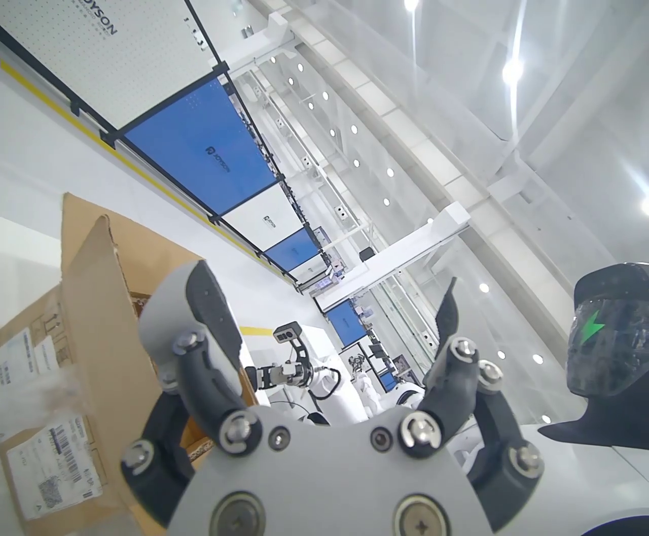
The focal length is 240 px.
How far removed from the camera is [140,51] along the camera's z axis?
1.52 meters

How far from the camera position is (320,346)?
6.571 ft

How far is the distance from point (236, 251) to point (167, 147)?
1.57 meters

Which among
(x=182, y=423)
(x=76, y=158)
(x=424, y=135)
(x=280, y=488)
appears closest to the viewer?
(x=280, y=488)

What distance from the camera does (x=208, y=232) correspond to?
2875 millimetres

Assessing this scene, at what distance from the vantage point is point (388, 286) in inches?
285.27

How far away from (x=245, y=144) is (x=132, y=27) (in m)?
1.23

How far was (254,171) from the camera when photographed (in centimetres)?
287.3

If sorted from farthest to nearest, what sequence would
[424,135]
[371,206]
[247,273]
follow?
[371,206]
[424,135]
[247,273]

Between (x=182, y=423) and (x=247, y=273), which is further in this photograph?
(x=247, y=273)

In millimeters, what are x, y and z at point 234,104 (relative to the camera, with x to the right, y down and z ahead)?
(-887, -1484, 2143)

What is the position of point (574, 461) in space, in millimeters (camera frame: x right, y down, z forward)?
(308, 246, 266)

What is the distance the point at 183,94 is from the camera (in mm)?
1876

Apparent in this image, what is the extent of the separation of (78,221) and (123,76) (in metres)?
2.20

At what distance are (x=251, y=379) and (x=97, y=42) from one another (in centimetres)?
230.9

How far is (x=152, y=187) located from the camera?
2.19 metres

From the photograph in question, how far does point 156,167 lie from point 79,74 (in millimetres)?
892

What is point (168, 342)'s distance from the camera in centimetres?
7.7

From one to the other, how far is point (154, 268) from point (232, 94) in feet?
7.71

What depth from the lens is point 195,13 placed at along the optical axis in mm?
1504

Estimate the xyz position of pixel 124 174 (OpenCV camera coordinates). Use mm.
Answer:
(-1684, -758, 1875)

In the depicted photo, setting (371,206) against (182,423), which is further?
(371,206)
